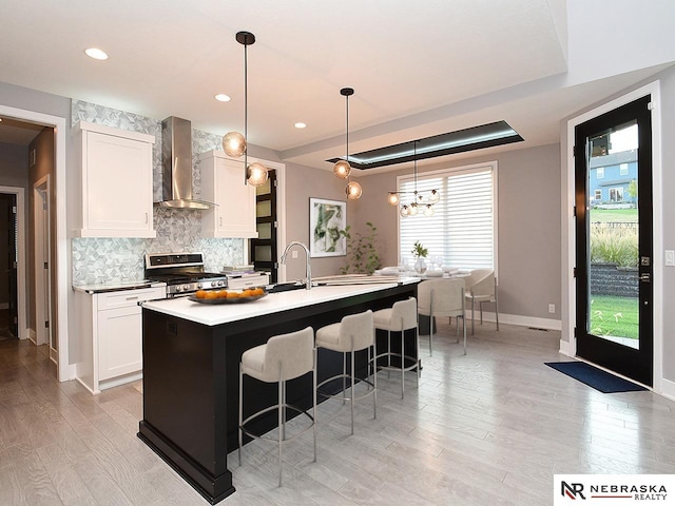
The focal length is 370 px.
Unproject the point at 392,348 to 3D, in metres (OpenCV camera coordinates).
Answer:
(0.57, 0.98, 3.84)

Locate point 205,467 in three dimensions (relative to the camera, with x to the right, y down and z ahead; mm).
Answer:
(-718, 1165, 2023)

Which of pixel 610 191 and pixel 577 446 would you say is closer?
pixel 577 446

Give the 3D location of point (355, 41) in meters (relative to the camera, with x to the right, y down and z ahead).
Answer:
(0.14, -1.58, 2.78)

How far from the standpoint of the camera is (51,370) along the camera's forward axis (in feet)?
13.0

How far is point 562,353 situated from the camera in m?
4.24

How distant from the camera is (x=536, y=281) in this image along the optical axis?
550 cm

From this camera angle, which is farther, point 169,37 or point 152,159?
point 152,159

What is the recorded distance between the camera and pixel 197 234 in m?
4.86

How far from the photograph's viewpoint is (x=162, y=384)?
2.38 meters

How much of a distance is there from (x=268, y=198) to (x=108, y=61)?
3.29 meters

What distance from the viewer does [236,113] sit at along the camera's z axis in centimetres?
428

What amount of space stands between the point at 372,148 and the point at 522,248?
2.71m

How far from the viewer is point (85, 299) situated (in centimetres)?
353

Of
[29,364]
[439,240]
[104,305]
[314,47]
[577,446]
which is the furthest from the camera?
[439,240]

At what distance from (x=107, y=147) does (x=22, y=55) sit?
0.95m

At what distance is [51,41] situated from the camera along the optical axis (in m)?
2.73

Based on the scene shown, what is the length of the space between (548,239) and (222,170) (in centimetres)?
465

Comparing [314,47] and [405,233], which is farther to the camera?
[405,233]

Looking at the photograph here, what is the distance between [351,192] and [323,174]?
2.98 meters

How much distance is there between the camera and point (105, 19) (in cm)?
248

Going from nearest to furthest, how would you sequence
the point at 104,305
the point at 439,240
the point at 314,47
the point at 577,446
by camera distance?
the point at 577,446
the point at 314,47
the point at 104,305
the point at 439,240

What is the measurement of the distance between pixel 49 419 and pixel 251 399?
165cm
